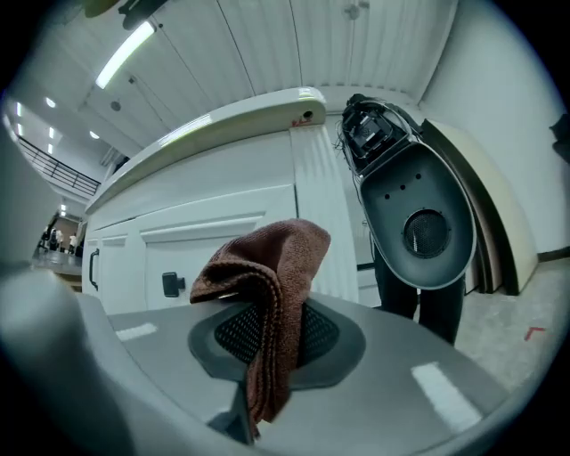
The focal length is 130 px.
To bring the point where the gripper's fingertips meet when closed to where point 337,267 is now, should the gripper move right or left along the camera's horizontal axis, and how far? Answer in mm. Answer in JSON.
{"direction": "right", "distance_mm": 56}

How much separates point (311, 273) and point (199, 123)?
0.250 m

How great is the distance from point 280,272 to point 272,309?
2.5 centimetres

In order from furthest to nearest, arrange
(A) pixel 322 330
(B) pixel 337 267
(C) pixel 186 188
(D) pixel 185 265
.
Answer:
(C) pixel 186 188, (D) pixel 185 265, (B) pixel 337 267, (A) pixel 322 330

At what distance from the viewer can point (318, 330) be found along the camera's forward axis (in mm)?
68

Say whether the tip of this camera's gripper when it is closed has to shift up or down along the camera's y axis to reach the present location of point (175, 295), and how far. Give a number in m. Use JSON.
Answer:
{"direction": "down", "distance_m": 0.032}

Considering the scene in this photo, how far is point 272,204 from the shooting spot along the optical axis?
5.49 inches

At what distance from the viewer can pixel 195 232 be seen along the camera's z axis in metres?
0.148

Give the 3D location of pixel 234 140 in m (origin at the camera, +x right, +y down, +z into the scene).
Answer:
(-0.077, -0.126, 0.179)

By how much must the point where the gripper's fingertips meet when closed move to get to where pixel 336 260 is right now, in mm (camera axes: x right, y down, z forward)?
(55, -18, 12)

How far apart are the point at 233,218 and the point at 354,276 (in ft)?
0.449

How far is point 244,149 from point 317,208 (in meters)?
0.132

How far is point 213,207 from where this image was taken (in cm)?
14.9

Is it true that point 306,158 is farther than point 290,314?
Yes

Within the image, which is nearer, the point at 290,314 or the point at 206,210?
the point at 290,314

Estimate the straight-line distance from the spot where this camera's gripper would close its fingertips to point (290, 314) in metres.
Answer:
0.031

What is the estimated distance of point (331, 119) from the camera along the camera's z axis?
1654mm

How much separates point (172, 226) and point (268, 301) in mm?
170

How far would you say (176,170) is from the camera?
18.7 centimetres

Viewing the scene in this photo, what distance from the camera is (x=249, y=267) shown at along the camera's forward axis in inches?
2.86

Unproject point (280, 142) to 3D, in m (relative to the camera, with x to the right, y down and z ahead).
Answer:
(-0.006, -0.106, 0.163)

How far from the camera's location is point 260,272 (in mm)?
75

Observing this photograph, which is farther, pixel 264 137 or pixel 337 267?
pixel 264 137

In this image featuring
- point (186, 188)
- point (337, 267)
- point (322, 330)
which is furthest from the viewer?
point (186, 188)

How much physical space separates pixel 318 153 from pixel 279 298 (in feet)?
0.511

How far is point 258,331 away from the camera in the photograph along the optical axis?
0.267 ft

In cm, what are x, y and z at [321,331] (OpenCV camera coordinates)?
(2.1, 6.5, 6.6)
